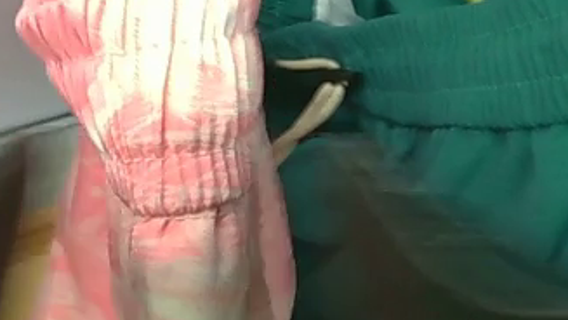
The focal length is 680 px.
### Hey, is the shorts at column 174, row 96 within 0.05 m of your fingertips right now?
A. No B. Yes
B.

